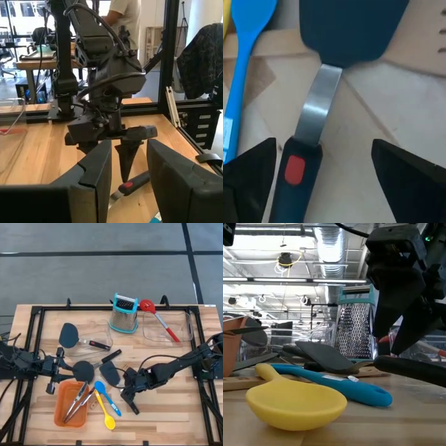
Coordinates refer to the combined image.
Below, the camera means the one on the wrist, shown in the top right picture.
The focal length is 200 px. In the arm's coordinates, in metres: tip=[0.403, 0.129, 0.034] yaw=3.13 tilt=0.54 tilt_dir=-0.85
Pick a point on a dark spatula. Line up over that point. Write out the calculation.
Dark spatula: pixel (321, 93)
Spot straight below the gripper: (342, 138)
Error right in the image ≈ -0.010 m
Error up in the image ≈ 0.033 m
Image right, in the arm's axes = (cos(yaw), sin(yaw)) = (cos(3.13), sin(3.13)) = (-1.000, 0.012)
Image up, in the arm's axes = (-sin(yaw), cos(yaw)) = (-0.012, -1.000)
Move = error right × image right + error up × image up = -0.010 × (-1.000, 0.012) + 0.033 × (-0.012, -1.000) = (0.010, -0.033) m
Target = tip + move = (0.403, 0.129) + (0.010, -0.033) = (0.413, 0.096) m
Distance to move = √(0.010² + (-0.033)²) = 0.034 m
Lined up before the move (within 0.02 m)? 0.034 ≥ 0.02, so no
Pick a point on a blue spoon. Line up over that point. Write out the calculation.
Blue spoon: pixel (241, 73)
Spot straight below the gripper: (342, 138)
Error right in the image ≈ -0.083 m
Error up in the image ≈ 0.053 m
Image right, in the arm's axes = (cos(yaw), sin(yaw)) = (cos(3.13), sin(3.13)) = (-1.000, 0.012)
Image up, in the arm's axes = (-sin(yaw), cos(yaw)) = (-0.012, -1.000)
Move = error right × image right + error up × image up = -0.083 × (-1.000, 0.012) + 0.053 × (-0.012, -1.000) = (0.082, -0.054) m
Target = tip + move = (0.403, 0.129) + (0.082, -0.054) = (0.485, 0.075) m
Distance to move = √(0.082² + (-0.054)²) = 0.098 m
Lined up before the move (within 0.02 m)? 0.098 ≥ 0.02, so no
